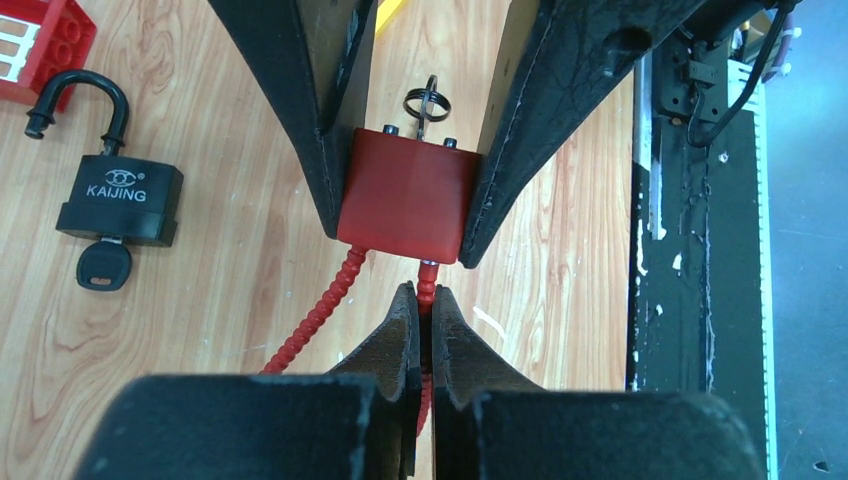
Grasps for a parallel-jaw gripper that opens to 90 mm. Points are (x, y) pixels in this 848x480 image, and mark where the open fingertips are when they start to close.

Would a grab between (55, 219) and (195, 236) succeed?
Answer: Yes

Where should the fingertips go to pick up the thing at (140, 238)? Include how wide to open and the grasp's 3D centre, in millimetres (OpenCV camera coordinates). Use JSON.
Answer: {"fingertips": [[54, 215], [197, 238]], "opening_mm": 80, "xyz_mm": [-186, -10, 262]}

